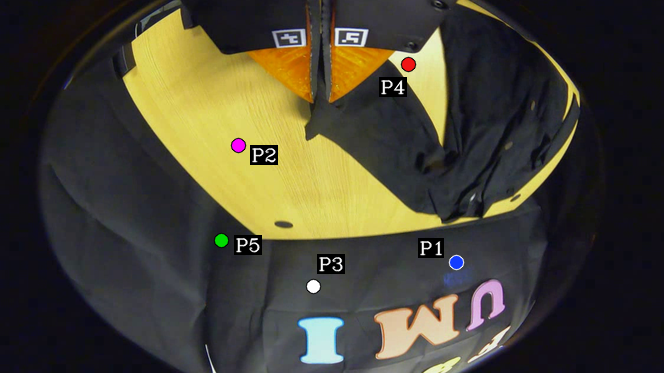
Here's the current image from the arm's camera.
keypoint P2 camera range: 10 inches.
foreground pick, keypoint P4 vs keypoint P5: Keypoint P4.
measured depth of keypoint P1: 26 inches.
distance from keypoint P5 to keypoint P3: 17 inches.
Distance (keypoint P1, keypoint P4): 35 inches.
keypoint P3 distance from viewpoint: 25 inches.
